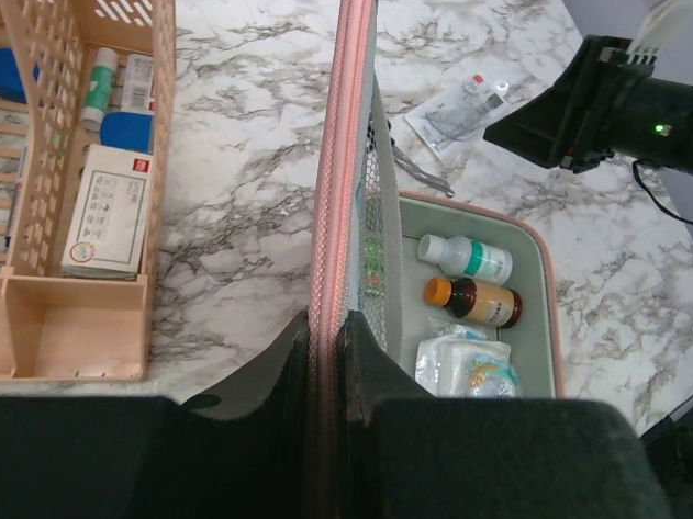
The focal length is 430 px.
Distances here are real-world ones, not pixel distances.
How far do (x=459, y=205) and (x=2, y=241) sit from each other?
0.409 metres

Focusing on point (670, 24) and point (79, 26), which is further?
point (79, 26)

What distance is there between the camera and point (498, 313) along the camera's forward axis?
1.466ft

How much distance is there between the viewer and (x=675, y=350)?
598 mm

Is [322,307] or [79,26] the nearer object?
[322,307]

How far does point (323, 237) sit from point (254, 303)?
295 mm

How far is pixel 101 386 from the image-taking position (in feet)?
1.140

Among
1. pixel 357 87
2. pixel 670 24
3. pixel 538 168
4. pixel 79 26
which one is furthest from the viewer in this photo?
pixel 538 168

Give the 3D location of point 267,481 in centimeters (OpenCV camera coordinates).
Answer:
(-1.1, 3.2, 6.1)

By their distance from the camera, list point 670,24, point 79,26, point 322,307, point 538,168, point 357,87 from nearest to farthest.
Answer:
point 322,307 → point 357,87 → point 670,24 → point 79,26 → point 538,168

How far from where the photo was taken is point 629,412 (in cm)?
53.4

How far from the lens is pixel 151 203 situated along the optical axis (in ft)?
1.042

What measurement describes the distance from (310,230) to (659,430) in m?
0.512

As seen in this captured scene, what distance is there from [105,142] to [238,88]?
0.520ft

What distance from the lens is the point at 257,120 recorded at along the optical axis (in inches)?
18.67

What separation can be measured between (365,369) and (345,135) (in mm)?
81

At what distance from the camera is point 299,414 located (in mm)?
99

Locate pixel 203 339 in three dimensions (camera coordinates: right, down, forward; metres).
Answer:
(-0.128, 0.072, 0.386)

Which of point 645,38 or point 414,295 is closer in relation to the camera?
point 645,38

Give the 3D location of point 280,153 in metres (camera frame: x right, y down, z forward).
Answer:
(-0.072, -0.116, 0.472)

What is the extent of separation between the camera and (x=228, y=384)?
8.4 centimetres

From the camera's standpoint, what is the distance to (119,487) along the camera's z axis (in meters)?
0.029

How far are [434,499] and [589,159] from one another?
0.378 m
